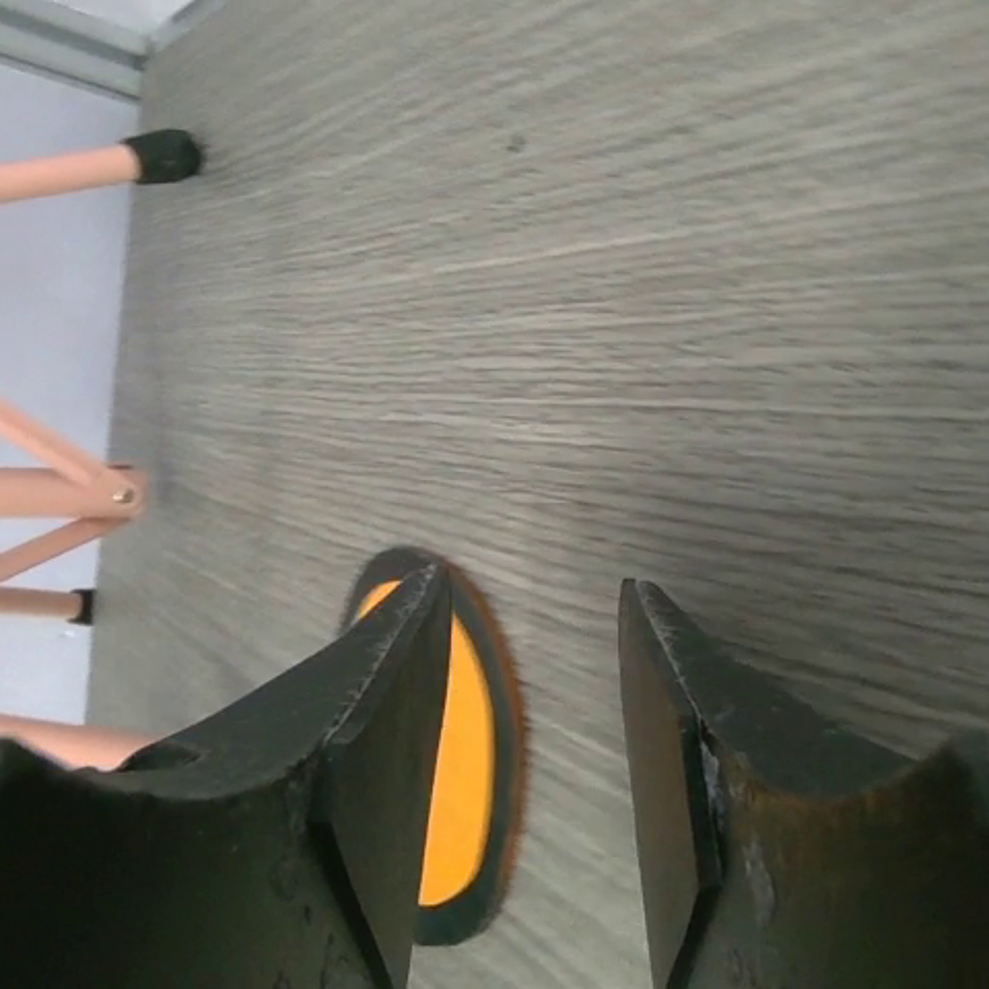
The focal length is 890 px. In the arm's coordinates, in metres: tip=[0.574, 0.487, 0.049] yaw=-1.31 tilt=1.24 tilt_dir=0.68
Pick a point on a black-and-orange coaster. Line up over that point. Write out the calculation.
Black-and-orange coaster: at (483, 746)
Spot straight below the gripper: (618, 602)
Error right in the picture ≈ -0.039 m
Error up in the picture ≈ -0.030 m
Picture right, in the arm's axes = (cos(yaw), sin(yaw)) = (cos(-1.31), sin(-1.31)) = (0.258, -0.966)
Picture up, in the arm's axes = (-sin(yaw), cos(yaw)) = (0.966, 0.258)
Move = error right × picture right + error up × picture up = -0.039 × (0.258, -0.966) + (-0.030) × (0.966, 0.258) = (-0.039, 0.030) m
Target = tip + move = (0.574, 0.487) + (-0.039, 0.030) = (0.535, 0.517) m
Distance to move = √((-0.039)² + 0.030²) = 0.049 m
Lined up to begin with (within 0.02 m)? 0.049 ≥ 0.02, so no
